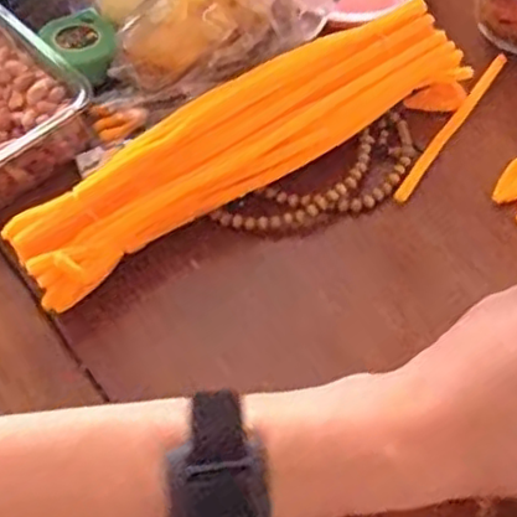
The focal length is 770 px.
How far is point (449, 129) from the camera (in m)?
0.511
